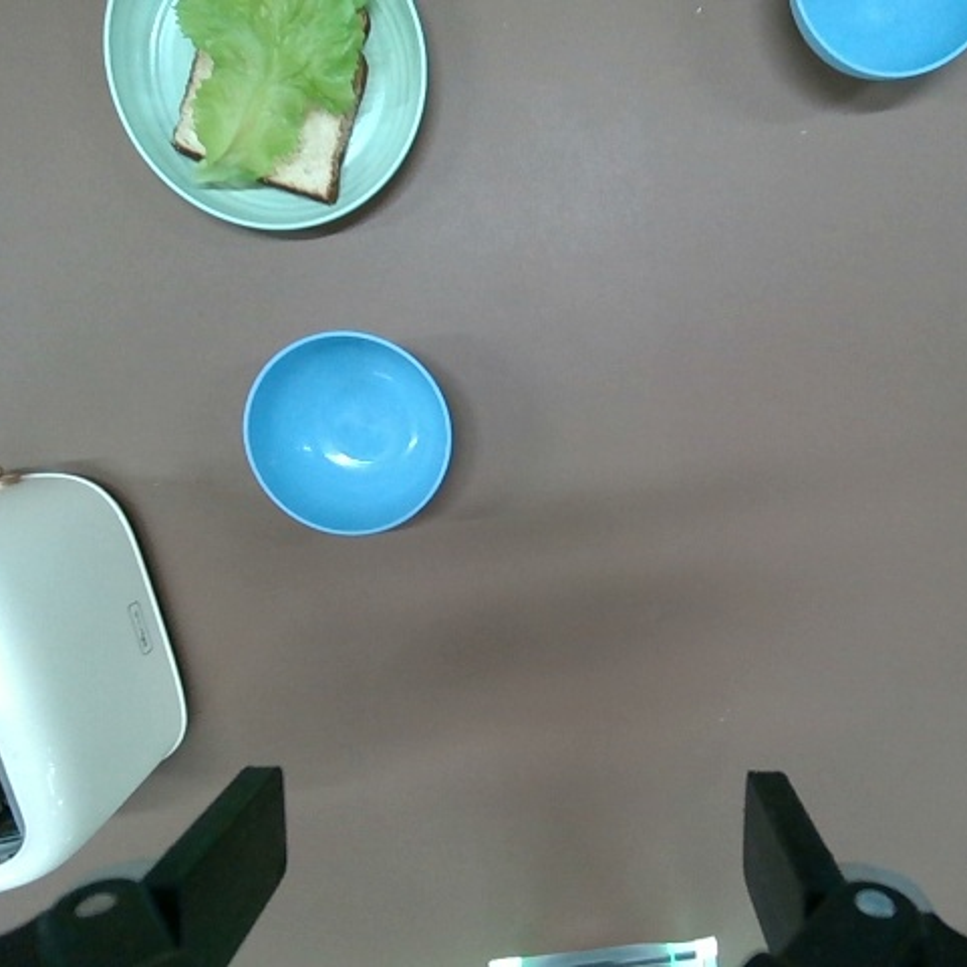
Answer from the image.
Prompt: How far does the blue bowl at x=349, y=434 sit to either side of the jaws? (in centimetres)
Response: left: 14.5 cm

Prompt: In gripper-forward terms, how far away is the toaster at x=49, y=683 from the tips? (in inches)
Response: ~10.6 in

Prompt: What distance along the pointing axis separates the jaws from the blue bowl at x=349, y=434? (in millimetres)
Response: ~396 mm

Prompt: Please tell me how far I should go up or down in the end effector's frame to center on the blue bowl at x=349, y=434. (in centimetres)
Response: up: 6.9 cm

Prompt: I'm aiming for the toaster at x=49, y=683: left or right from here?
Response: left

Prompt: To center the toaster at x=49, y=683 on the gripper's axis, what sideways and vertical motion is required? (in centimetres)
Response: left: 28.5 cm / down: 7.1 cm

